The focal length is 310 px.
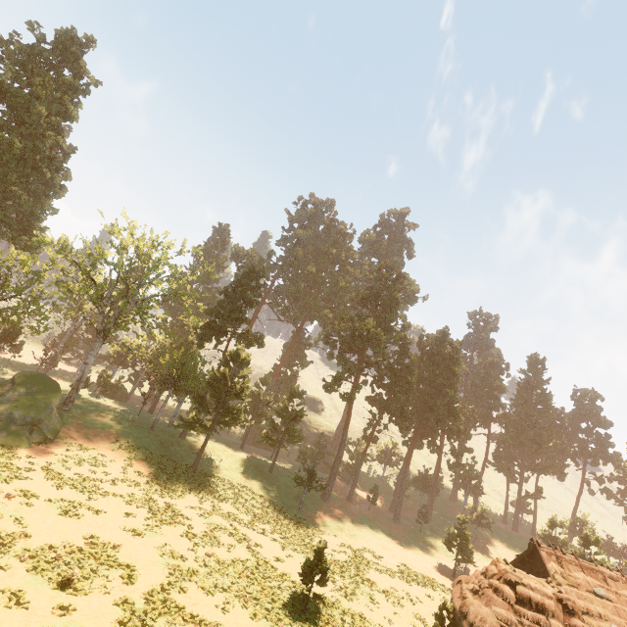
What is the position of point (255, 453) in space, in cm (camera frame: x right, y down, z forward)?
(-877, 2101, 4719)

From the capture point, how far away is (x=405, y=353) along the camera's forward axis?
49281 mm

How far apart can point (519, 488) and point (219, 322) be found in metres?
60.9

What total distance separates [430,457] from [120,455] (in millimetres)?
72960

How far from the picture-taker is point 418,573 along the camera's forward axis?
2903 centimetres

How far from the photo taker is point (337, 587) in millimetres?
22062

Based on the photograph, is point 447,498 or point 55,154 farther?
point 447,498

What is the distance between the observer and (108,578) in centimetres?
1492

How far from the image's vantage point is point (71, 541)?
16688mm

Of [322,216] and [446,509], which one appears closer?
[446,509]

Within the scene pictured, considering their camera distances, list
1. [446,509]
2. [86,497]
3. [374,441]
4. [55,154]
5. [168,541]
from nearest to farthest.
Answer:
[168,541], [86,497], [55,154], [374,441], [446,509]

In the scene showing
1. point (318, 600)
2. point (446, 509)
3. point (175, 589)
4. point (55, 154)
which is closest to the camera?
point (175, 589)

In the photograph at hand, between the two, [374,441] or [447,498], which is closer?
[374,441]

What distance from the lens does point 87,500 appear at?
70.2ft

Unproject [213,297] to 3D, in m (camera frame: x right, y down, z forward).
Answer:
(-21.48, -3.46, 67.06)

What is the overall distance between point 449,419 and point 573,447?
117 ft

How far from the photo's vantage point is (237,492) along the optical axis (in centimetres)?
3262

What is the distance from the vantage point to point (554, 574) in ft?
71.3

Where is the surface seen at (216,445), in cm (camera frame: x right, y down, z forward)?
(-1304, 1763, 4194)

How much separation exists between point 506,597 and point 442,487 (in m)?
50.1

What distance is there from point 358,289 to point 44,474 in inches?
2126

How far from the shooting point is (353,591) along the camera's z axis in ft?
72.8

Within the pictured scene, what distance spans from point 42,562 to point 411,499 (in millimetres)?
59234
